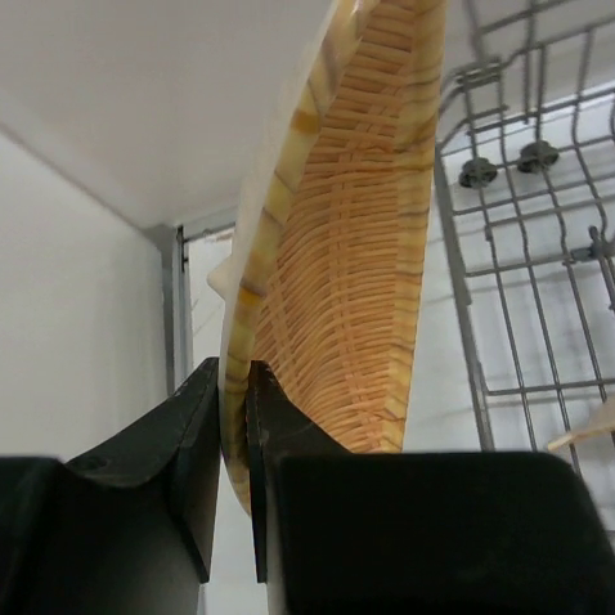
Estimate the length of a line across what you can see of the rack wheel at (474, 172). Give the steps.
Physical size ≈ 3.3 cm
Edges: (461, 172), (497, 172)
Apparent size = 497 - 461 = 36 px
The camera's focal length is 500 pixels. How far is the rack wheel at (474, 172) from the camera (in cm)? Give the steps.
Depth = focal length × physical size / apparent size = 500 × 3.3 / 36 = 45.8 cm
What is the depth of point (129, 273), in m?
0.668
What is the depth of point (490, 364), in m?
0.457
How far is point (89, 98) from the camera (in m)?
0.475
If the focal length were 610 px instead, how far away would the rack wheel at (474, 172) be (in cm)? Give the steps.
Depth = focal length × physical size / apparent size = 610 × 3.3 / 36 = 55.9 cm
